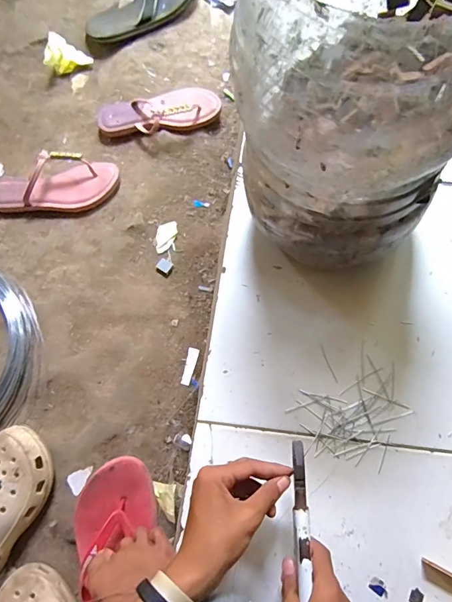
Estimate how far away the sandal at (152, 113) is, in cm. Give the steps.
Edge pixels: (97, 117), (221, 106)
True size ≈ 23.0 cm
Apparent size = √((221 − 97)² + (117 − 106)²) = 124 px
Focal length ≈ 400 px
Distance = focal length × true size / apparent size = 400 × 23.0 / 124 = 74.2 cm
